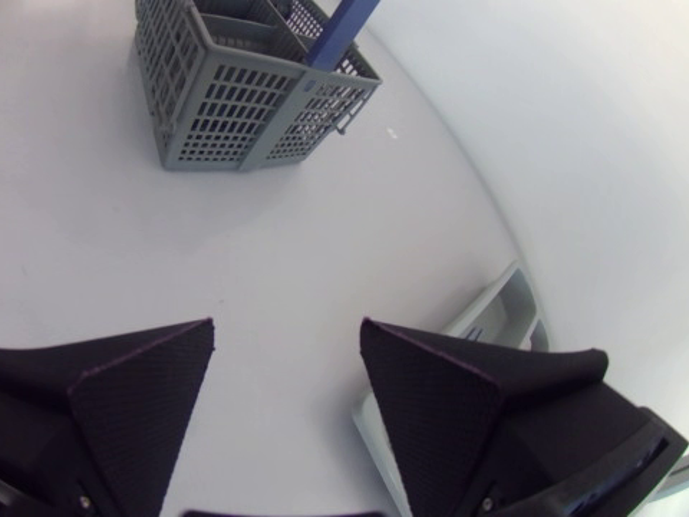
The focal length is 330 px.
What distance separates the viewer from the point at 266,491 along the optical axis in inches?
6.71

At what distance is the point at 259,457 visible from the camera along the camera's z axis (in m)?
0.18

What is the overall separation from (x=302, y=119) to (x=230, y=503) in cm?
27.7

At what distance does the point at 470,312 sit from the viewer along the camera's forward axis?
0.31 meters

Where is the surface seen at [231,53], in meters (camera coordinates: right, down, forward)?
(-0.056, -0.108, 0.140)

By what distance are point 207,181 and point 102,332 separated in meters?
0.14

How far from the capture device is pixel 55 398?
0.03 metres

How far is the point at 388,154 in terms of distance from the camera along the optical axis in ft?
1.41

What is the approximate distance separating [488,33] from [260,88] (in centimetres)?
63.8

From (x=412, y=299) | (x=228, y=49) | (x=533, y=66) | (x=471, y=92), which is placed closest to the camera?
(x=228, y=49)

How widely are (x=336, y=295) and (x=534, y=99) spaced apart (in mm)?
587

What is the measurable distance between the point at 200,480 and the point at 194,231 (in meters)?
0.17

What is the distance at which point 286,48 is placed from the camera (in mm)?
189

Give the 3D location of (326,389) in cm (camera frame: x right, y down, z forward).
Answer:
(-1.1, 9.8, 23.1)

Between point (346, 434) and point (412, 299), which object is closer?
point (346, 434)

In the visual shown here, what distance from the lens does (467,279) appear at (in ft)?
1.40

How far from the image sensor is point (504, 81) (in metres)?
0.55

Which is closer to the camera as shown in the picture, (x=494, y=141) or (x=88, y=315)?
(x=88, y=315)

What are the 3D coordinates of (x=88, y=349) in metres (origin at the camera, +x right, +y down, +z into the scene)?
(-0.054, 0.021, 0.052)

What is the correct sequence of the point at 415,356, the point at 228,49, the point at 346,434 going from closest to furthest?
1. the point at 415,356
2. the point at 228,49
3. the point at 346,434

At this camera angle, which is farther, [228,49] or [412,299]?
[412,299]

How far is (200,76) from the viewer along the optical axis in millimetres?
146

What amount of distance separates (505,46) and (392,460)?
73.2 cm
